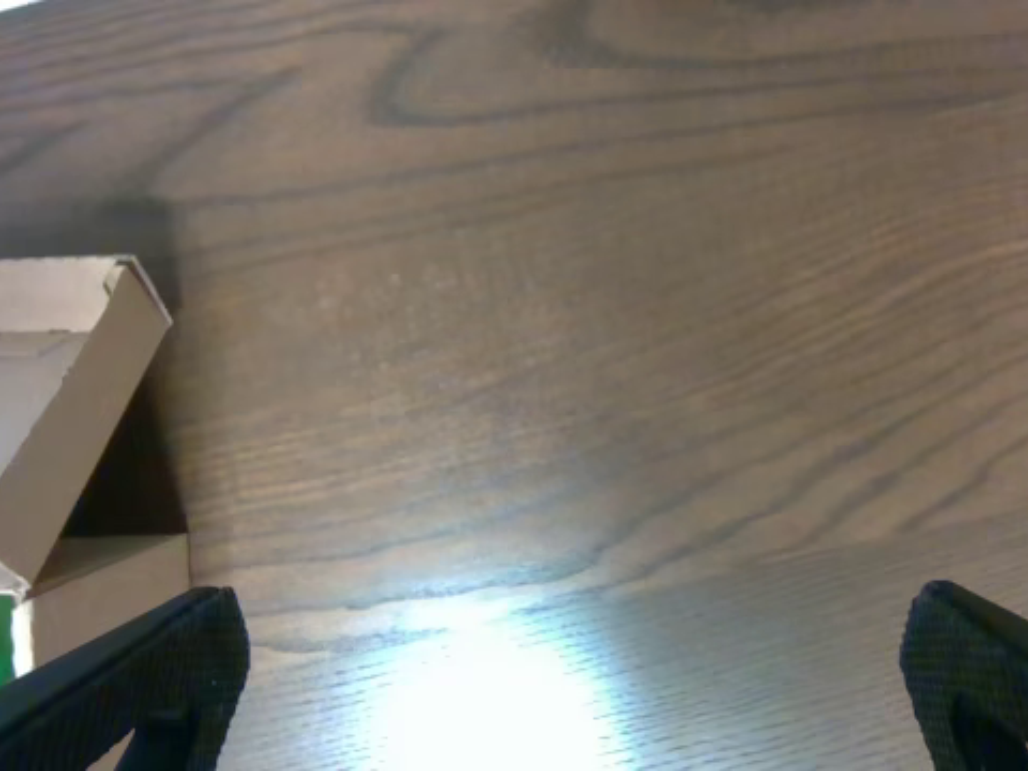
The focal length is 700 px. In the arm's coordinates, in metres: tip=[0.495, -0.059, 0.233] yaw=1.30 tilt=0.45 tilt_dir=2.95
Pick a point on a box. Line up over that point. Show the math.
Box: pixel (26, 335)
Spot straight below the gripper: (592, 463)
Gap right in the image ≈ -0.277 m
Gap up in the image ≈ 0.061 m
Image right, in the arm's axes = (cos(yaw), sin(yaw)) = (cos(1.30), sin(1.30)) = (0.267, 0.964)
Image up, in the arm's axes = (-sin(yaw), cos(yaw)) = (-0.964, 0.267)
Move = gap right * image right + gap up * image up = -0.277 * (0.267, 0.964) + 0.061 * (-0.964, 0.267) = (-0.133, -0.251) m
Goal = tip + move = (0.495, -0.059) + (-0.133, -0.251) = (0.362, -0.310) m
Length of the move = sqrt((-0.133)^2 + (-0.251)^2) = 0.284 m
Lined up to begin with (within 0.02 m)? 0.284 >= 0.02, so no
